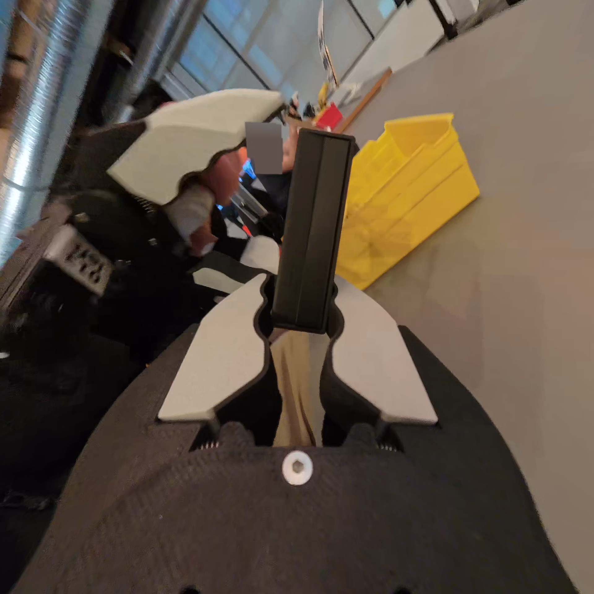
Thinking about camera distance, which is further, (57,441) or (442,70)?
(442,70)

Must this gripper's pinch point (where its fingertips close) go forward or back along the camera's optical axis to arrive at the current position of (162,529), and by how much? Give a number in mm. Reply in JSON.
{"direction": "back", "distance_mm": 102}

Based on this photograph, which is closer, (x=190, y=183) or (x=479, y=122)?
(x=190, y=183)

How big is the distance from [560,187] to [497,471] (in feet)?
1.012

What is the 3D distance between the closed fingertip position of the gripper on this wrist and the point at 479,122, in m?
0.486

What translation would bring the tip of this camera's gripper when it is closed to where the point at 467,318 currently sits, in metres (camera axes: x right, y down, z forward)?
(0.156, 0.030, 0.087)

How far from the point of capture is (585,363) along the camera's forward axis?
0.507 ft

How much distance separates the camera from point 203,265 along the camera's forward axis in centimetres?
17.5

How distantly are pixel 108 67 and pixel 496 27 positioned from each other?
4974mm

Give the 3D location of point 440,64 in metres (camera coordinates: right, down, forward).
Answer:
(0.455, -0.741, 0.793)

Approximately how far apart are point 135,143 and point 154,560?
0.142 m

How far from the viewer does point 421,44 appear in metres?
3.676

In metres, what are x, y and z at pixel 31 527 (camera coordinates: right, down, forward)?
(-0.222, 0.192, 0.208)

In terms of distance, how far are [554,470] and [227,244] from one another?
0.824 ft

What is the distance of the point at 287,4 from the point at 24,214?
4.513 meters

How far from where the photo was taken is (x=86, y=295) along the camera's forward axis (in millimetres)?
147

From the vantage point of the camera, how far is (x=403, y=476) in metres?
0.048

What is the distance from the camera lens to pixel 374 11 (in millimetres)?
3602

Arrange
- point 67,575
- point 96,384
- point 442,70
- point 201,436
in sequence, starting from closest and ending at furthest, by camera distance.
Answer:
point 67,575
point 201,436
point 96,384
point 442,70

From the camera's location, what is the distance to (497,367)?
0.618ft

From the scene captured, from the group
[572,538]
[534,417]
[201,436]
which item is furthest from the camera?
[534,417]

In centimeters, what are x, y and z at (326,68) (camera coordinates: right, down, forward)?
(22.1, -169.5, 184.8)

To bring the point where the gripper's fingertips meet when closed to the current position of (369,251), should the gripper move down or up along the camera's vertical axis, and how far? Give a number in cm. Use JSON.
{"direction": "up", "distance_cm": 5.1}

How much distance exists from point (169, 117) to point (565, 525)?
0.269 m

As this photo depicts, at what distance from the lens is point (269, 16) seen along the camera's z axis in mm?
3627

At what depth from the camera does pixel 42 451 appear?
232 millimetres

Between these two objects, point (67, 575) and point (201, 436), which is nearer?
point (67, 575)
